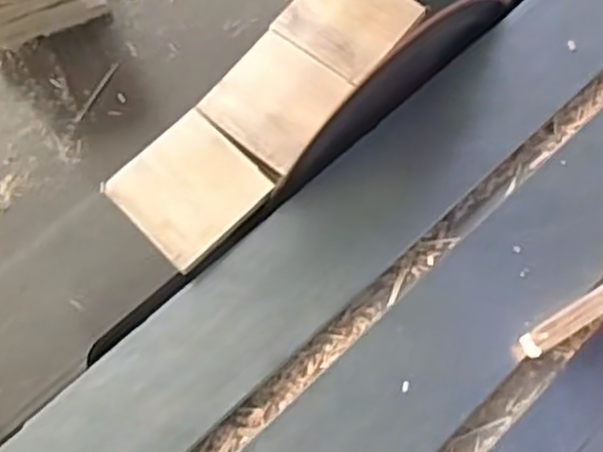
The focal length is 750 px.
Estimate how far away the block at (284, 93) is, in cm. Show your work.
Edge pixels: (309, 54), (237, 144)
Physical size: about 8.7 cm
Apparent size = sqrt((309 - 237)^2 + (144 - 54)^2) = 115 px
Distance from the camera = focal length * physical size / apparent size = 750 * 8.7 / 115 = 56.7 cm
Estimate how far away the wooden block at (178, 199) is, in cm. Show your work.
Edge pixels: (141, 233), (234, 145)
Physical size: about 9.3 cm
Apparent size = sqrt((234 - 141)^2 + (233 - 145)^2) = 128 px
Distance from the camera = focal length * physical size / apparent size = 750 * 9.3 / 128 = 54.5 cm
